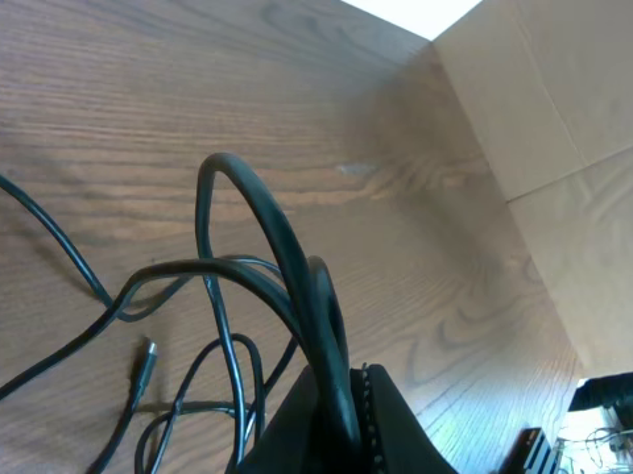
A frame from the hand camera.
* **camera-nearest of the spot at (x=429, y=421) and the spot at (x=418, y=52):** The spot at (x=429, y=421).
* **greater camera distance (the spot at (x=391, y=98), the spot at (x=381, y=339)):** The spot at (x=391, y=98).
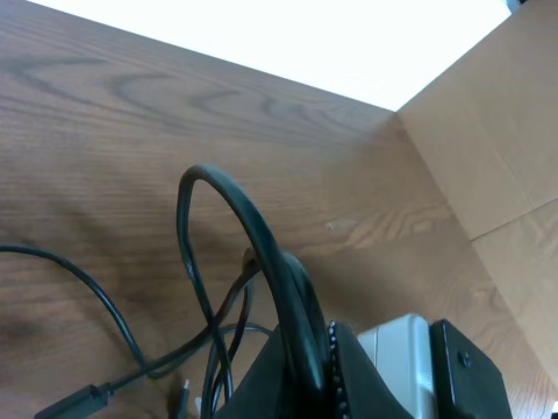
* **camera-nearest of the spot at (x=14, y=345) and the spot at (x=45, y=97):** The spot at (x=14, y=345).
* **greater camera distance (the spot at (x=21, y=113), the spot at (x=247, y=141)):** The spot at (x=247, y=141).
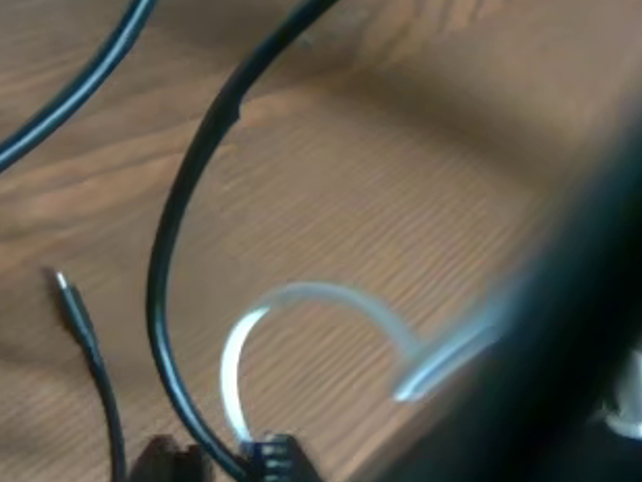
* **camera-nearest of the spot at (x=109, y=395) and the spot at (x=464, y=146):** The spot at (x=109, y=395).
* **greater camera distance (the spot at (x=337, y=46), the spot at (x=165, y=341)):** The spot at (x=337, y=46).
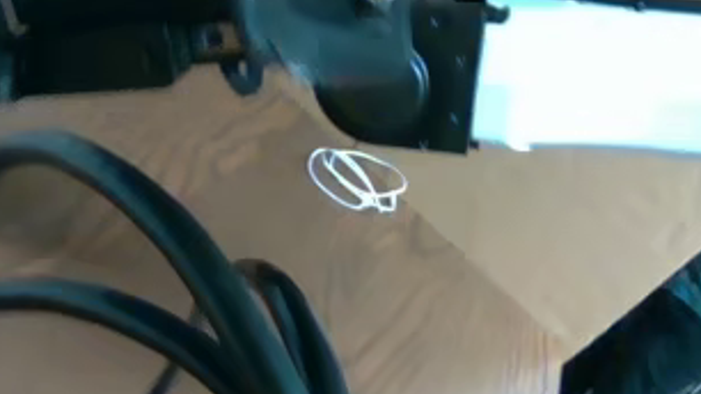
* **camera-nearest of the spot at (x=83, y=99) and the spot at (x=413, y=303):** The spot at (x=83, y=99).
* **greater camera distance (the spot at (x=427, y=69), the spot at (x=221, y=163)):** The spot at (x=221, y=163).
